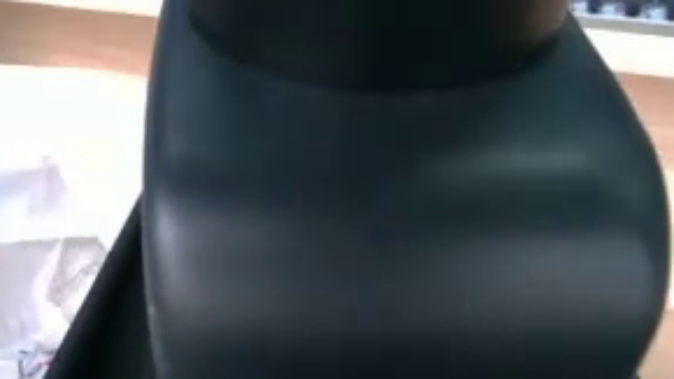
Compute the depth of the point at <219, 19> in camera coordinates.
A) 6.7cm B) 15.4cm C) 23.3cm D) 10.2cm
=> A
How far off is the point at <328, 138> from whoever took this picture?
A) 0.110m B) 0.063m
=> B
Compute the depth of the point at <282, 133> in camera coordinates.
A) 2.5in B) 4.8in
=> A
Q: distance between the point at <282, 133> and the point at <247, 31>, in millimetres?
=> 10mm
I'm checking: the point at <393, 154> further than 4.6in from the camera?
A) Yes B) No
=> B
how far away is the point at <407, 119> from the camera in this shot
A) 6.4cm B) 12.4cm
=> A
